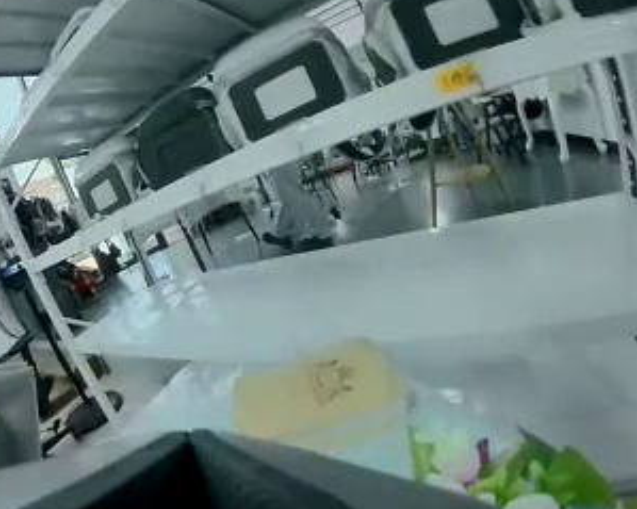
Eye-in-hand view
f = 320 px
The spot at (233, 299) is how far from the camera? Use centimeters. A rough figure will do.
about 100 cm
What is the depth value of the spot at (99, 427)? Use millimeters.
about 1406 mm
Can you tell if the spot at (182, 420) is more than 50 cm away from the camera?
yes
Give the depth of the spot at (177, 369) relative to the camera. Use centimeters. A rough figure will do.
about 184 cm
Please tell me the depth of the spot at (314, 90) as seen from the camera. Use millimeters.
about 666 mm
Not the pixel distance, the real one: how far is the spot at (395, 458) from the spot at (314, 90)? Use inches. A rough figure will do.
about 26 in
